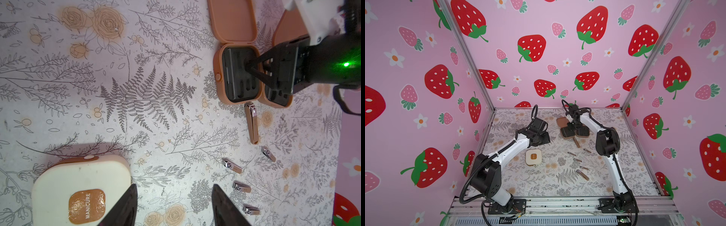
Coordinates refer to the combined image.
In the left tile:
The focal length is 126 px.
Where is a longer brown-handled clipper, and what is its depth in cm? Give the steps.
Position in the image: (253, 125)
Edge pixels: (249, 102), (256, 144)
Size in pixels = √((256 - 249)² + (144 - 102)²) = 43 px
True size ≈ 8.9 cm
Depth = focal length × true size / size in pixels = 126 × 8.9 / 43 = 26.1 cm
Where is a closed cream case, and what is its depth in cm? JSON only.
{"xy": [78, 191], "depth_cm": 15.3}
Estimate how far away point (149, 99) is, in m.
0.20
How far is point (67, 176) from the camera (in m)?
0.15
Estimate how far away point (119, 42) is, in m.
0.18
